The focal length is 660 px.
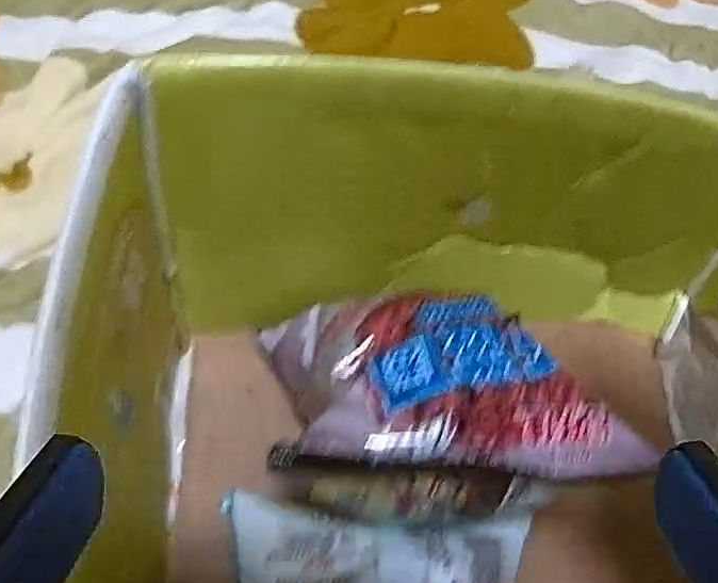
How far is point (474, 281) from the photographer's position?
10.57 inches

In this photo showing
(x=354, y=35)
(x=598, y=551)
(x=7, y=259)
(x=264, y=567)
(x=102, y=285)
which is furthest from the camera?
(x=354, y=35)

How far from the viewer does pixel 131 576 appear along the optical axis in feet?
0.594

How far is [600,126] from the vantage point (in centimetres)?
20.9

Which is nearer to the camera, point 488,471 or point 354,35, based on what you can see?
point 488,471

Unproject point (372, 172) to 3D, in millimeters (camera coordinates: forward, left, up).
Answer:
(219, -4, 40)

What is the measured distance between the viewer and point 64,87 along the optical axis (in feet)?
1.788

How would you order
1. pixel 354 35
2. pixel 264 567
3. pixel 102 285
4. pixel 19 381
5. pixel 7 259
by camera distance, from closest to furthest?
pixel 102 285, pixel 264 567, pixel 19 381, pixel 7 259, pixel 354 35

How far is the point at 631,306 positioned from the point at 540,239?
66 mm

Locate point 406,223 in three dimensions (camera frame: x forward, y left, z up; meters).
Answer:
(0.241, -0.017, 0.025)

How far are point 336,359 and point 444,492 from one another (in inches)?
1.99

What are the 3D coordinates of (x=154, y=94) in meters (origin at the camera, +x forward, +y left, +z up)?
(0.181, 0.060, 0.057)

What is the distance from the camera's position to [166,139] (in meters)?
0.194

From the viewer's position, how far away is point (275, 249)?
9.40 inches

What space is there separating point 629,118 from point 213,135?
0.138m

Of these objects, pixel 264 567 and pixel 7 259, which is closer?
pixel 264 567

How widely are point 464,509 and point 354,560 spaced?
36 mm

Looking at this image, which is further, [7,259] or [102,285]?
[7,259]

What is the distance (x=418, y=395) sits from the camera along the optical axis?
17.7 centimetres

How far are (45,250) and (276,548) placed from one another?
37.4cm

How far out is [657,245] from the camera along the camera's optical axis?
0.851 ft

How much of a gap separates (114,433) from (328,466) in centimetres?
6.1

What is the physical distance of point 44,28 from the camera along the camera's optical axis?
0.578 meters
